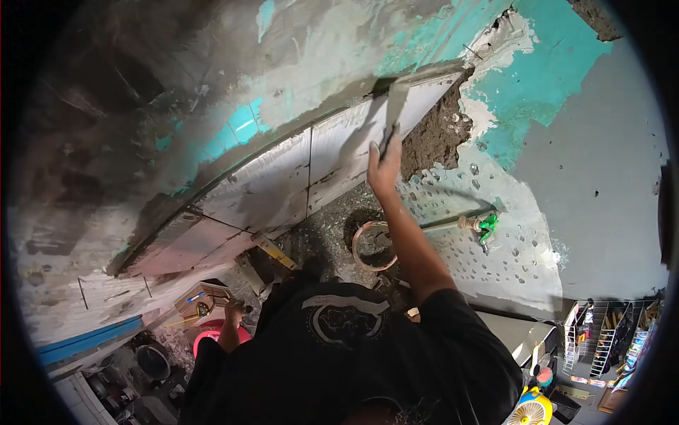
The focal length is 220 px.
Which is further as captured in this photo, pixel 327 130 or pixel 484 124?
pixel 484 124

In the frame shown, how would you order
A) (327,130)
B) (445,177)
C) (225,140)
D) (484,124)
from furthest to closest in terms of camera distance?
(445,177), (484,124), (327,130), (225,140)

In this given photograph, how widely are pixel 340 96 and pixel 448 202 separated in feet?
2.541

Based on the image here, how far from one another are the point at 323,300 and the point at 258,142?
266mm

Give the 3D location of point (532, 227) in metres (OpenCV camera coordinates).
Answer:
(0.652, 0.041, 0.525)

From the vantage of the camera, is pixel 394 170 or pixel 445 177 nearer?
pixel 394 170

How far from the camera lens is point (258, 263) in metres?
1.198

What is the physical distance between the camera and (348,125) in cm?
43.4

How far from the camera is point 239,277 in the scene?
1302 mm

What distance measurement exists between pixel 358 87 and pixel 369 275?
1217 mm

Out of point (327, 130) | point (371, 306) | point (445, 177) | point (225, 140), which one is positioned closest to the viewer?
point (225, 140)

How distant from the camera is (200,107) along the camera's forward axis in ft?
0.547

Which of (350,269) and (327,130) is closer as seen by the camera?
(327,130)

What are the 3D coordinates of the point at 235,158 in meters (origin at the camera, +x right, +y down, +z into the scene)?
(-0.165, -0.089, 0.306)

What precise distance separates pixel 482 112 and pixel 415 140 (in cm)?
38.9

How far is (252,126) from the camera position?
0.261 metres

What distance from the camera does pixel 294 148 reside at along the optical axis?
0.377m

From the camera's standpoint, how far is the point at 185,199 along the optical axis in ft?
0.919

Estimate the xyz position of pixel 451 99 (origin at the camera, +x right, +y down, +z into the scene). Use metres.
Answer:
(0.362, -0.377, 0.574)

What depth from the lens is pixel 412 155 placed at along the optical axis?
951 millimetres

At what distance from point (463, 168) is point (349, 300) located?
661 millimetres

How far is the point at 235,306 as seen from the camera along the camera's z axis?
56.0 cm

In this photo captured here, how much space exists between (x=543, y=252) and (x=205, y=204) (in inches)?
38.89
